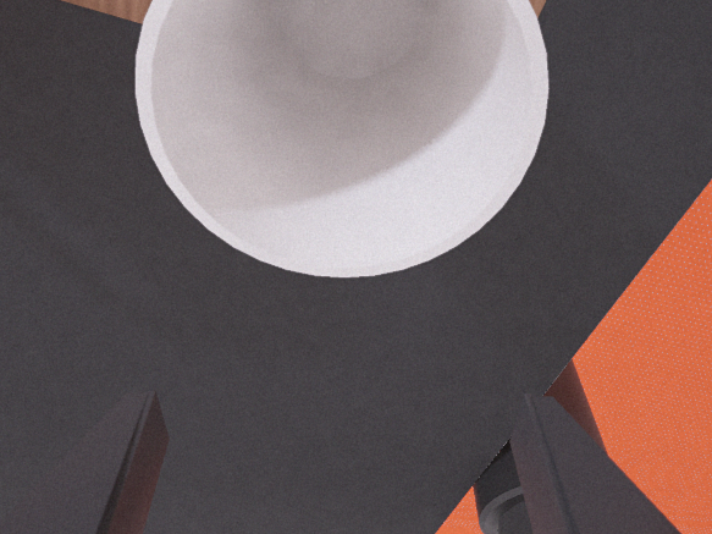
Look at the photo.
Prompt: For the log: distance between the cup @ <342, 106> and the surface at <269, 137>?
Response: 36 millimeters.

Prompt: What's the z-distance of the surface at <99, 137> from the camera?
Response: 221 millimeters.

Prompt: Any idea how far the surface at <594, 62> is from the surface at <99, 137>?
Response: 184 millimeters.

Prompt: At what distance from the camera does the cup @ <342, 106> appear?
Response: 189 millimeters.

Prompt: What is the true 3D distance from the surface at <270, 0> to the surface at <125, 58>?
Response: 58 millimeters.

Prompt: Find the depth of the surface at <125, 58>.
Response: 202 millimeters.

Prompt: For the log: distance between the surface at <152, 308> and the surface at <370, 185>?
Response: 162 millimeters.

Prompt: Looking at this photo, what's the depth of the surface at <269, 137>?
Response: 163 millimeters.

